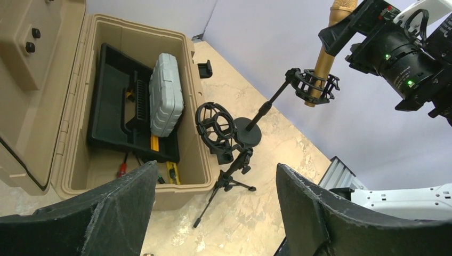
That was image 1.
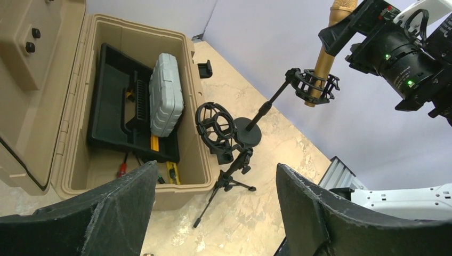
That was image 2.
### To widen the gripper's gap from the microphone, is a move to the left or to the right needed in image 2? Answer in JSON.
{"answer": "left"}

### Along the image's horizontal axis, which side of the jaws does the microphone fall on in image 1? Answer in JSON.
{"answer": "right"}

